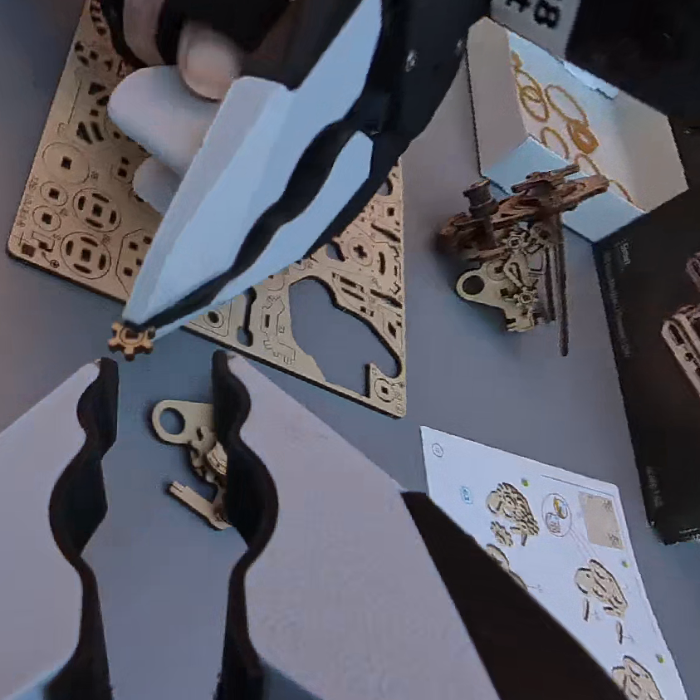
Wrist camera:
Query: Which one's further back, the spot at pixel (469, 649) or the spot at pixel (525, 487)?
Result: the spot at pixel (525, 487)
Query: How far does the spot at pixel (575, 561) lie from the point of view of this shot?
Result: about 13.5 inches
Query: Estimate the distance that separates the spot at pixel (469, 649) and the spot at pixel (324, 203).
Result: about 6.0 inches
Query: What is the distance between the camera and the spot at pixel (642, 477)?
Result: about 16.3 inches
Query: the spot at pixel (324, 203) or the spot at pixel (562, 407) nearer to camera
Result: the spot at pixel (324, 203)
